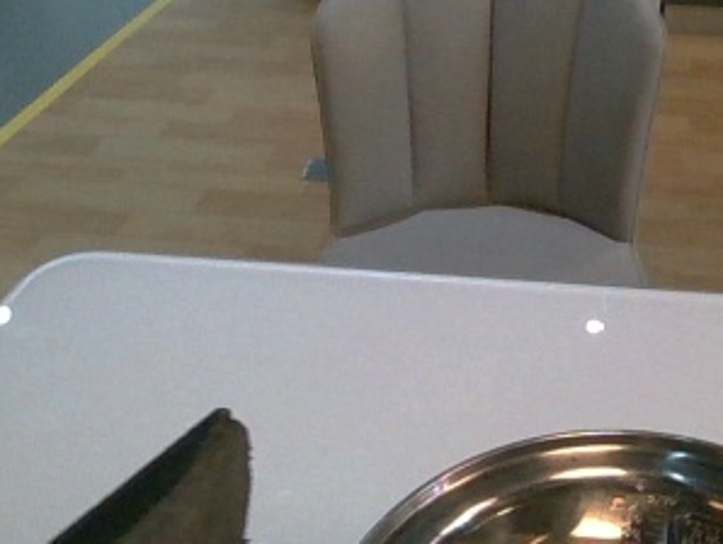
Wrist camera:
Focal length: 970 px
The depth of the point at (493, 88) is 138.9 cm.
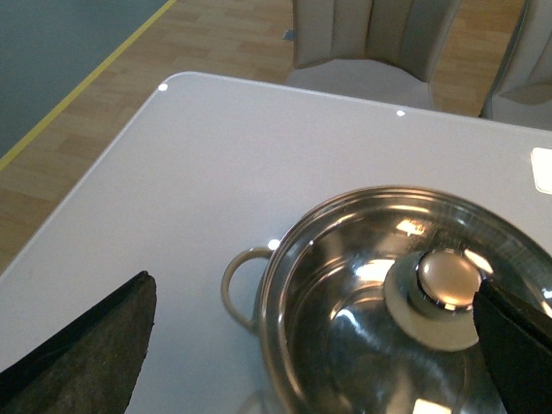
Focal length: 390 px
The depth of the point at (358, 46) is 126.5 cm.
